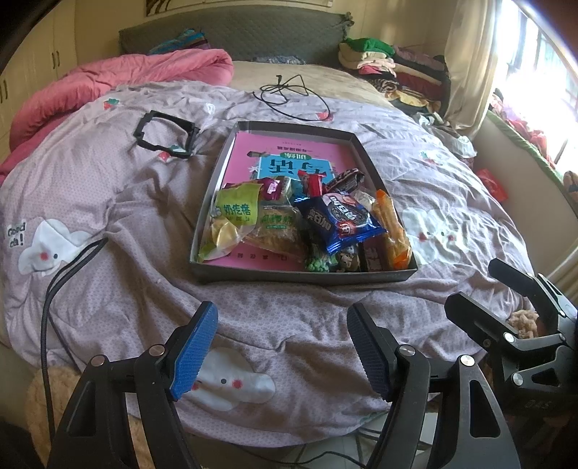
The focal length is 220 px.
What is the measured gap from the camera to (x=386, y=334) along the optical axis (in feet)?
0.272

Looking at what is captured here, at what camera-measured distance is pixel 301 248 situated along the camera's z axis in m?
0.211

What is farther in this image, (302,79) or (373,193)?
(302,79)

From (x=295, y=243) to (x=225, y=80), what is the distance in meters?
0.846

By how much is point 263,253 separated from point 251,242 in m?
0.024

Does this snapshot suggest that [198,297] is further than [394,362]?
Yes

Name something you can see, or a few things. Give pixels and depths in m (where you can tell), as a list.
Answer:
- green packet (237, 211): 0.211 m
- shallow grey box (213, 188): 0.255 m
- pink duvet (114, 71)
- dark cord (54, 289)
- black cable (293, 96)
- blue cookie packet (340, 224): 0.193 m

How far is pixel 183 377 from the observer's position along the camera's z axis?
0.066 m

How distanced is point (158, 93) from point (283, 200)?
0.484m

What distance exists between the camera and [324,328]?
0.660 feet

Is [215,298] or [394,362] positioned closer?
[394,362]

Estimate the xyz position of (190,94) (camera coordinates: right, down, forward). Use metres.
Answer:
(-0.243, -0.394, 0.438)

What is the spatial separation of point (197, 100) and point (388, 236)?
50.7cm

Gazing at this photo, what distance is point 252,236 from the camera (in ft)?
0.678

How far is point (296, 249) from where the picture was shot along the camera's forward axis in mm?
211

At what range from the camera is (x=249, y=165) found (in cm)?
31.6

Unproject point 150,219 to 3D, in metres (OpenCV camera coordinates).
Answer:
(-0.171, -0.036, 0.248)

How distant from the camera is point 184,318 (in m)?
0.173
